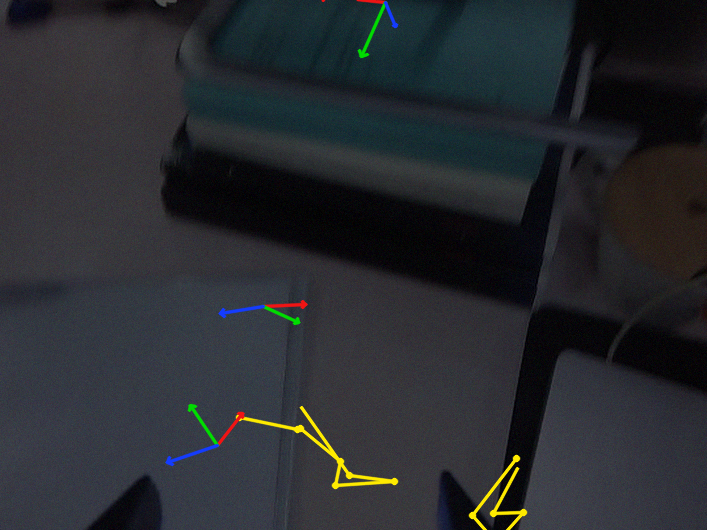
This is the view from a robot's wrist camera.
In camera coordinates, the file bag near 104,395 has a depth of 15.8 inches.
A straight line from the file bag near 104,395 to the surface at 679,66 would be 20.4 inches long.
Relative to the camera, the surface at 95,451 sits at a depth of 15.0 inches.
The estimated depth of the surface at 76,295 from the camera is 17.5 inches.
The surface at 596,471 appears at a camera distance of 13.1 inches.
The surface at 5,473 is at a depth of 14.9 inches.
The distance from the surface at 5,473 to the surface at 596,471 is 13.9 inches.
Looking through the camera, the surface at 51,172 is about 20.0 inches away.
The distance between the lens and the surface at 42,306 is 17.4 inches.
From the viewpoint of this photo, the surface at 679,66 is 19.7 inches away.
